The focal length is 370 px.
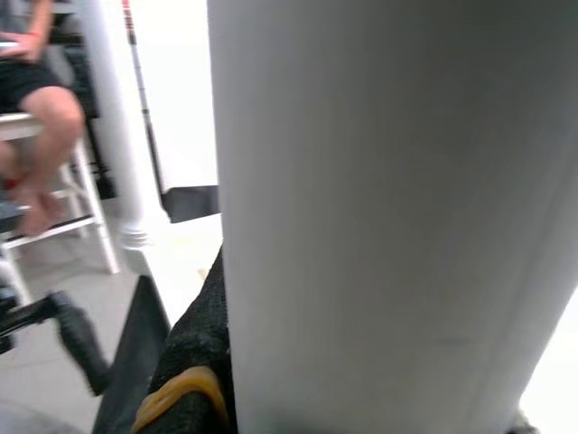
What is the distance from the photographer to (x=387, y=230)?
0.052 m

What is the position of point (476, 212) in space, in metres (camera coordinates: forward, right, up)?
(0.050, 0.026, 0.000)

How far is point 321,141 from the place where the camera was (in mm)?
51

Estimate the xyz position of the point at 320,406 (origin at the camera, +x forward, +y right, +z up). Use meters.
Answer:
(0.068, 0.006, -0.037)

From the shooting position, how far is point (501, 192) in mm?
50

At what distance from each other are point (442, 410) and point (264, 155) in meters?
0.057

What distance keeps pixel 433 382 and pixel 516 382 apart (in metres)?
0.017

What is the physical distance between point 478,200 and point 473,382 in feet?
0.117

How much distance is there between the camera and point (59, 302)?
0.785ft

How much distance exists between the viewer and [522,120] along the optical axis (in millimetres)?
48

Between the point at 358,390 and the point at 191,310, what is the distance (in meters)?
0.035

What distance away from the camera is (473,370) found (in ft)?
0.206

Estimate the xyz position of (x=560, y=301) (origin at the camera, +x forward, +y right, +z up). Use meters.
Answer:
(0.061, 0.046, -0.015)

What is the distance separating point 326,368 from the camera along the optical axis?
0.064 metres

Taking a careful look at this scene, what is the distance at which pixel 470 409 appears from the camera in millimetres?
67

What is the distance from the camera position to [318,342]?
0.062m

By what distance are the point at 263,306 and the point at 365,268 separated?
0.065ft

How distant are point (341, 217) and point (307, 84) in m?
0.019
